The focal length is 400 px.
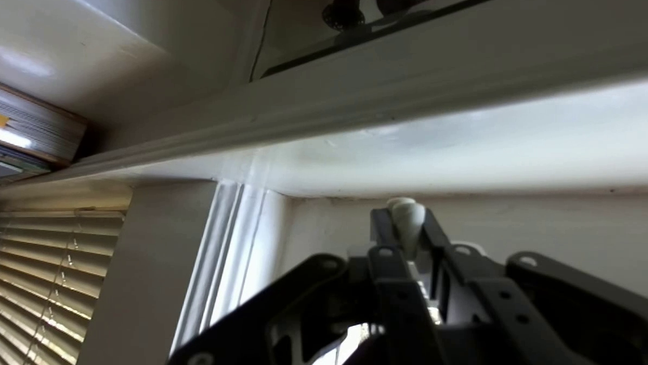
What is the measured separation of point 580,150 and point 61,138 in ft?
1.481

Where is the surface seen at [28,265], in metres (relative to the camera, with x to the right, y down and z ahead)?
(-0.396, 0.111, 0.542)

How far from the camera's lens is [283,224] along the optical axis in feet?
0.924

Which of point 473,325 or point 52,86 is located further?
point 52,86

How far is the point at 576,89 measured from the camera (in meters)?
0.110

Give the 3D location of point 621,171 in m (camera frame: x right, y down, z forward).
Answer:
(0.111, -0.004, 0.146)

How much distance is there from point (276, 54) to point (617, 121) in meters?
0.265

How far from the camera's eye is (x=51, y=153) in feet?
1.327

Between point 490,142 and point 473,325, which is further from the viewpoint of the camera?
point 490,142

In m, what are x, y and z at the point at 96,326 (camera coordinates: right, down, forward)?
(-0.181, 0.115, 0.320)

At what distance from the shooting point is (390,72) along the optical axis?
0.196 metres

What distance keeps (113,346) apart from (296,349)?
248 millimetres

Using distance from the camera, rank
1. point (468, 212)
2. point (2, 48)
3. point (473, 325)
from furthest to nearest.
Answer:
point (2, 48)
point (468, 212)
point (473, 325)

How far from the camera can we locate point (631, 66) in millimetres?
102

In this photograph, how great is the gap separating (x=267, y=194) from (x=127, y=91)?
170 mm

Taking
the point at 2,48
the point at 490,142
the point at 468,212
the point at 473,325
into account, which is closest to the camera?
the point at 473,325

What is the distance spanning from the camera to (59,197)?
20.21 inches

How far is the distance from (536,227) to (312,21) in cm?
28.7

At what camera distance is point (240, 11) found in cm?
32.4

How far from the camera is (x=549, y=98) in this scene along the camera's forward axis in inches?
4.51

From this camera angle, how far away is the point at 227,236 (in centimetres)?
26.2

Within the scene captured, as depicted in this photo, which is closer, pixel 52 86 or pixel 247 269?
pixel 247 269

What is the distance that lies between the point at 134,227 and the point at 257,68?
16.7 cm
